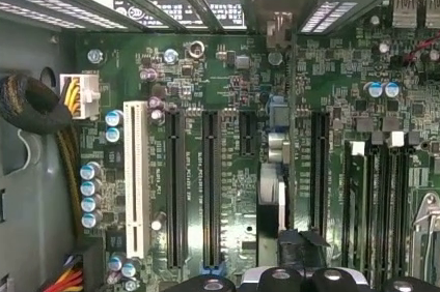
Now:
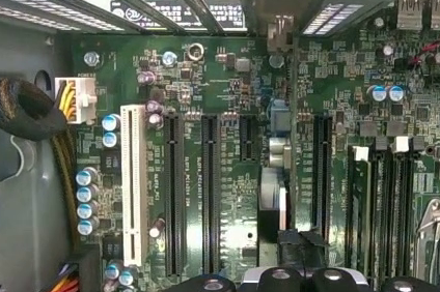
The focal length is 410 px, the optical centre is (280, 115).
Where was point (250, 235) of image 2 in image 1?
[250, 228]
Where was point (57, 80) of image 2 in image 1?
[62, 76]
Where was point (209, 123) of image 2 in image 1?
[209, 119]
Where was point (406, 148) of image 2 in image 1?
[401, 143]
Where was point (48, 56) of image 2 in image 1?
[53, 53]
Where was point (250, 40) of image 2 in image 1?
[249, 38]
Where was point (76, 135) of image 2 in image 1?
[80, 130]
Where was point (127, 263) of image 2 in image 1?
[129, 255]
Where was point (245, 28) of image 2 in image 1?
[244, 26]
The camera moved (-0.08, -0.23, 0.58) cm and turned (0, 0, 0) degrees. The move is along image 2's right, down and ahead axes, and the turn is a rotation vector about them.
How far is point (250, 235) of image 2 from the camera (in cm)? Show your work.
Match in image 1: (250, 228)
Lens distortion: small
Corrected for the turn = (250, 228) rotated by (0, 0, 0) degrees = (250, 228)
Shift in y = 228 - 235 = -7 px, too small to triangulate
Estimated depth ≈ 23.1 cm
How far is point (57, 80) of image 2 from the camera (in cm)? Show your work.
Match in image 1: (62, 76)
Lens distortion: small
Corrected for the turn = (62, 76) rotated by (0, 0, 0) degrees = (62, 76)
Shift in x = 62 - 57 = 5 px, too small to triangulate
Estimated depth ≈ 19.7 cm
